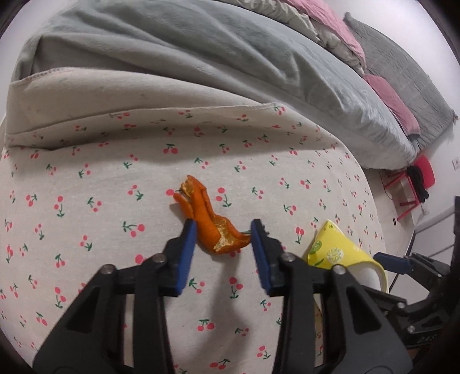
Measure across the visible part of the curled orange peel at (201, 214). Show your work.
True size: about 6.6 cm
Opposite edges: (179, 189), (236, 251)
Size in pixels = sqrt((236 - 179)^2 + (251 - 189)^2) = 84 px
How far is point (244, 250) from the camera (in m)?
0.140
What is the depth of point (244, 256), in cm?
13.8
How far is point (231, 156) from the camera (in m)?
0.179
